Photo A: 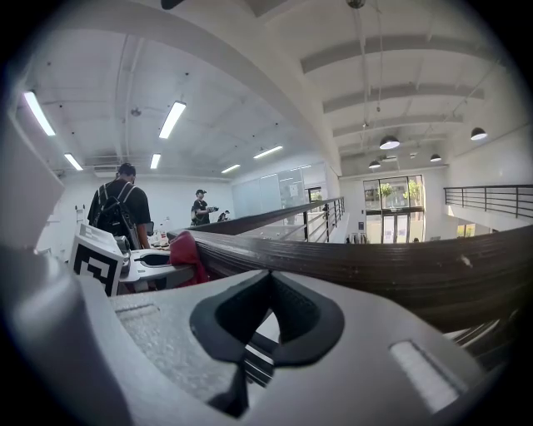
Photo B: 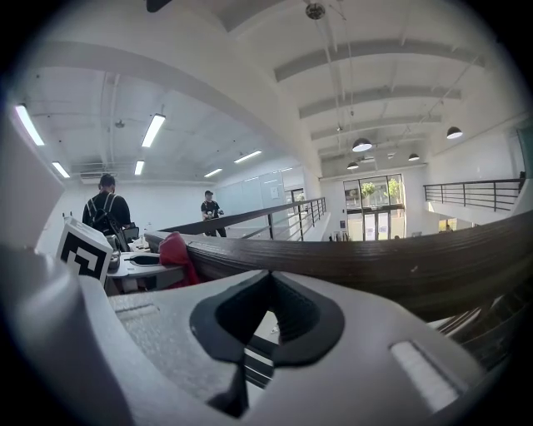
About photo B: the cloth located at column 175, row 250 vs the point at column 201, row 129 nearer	cloth located at column 175, row 250
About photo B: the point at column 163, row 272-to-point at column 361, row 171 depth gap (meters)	5.45
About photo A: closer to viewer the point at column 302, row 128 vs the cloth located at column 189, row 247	cloth located at column 189, row 247
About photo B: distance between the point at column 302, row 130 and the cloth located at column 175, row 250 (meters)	4.16
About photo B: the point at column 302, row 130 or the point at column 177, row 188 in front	point at column 302, row 130
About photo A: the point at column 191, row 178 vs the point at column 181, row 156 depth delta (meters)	0.75
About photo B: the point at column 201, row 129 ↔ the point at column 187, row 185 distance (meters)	3.47
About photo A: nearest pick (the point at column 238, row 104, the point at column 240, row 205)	point at column 238, row 104
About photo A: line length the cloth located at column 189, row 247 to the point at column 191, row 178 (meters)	6.43
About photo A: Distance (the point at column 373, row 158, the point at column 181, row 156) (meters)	9.09
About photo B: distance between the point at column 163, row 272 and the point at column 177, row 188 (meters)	6.82
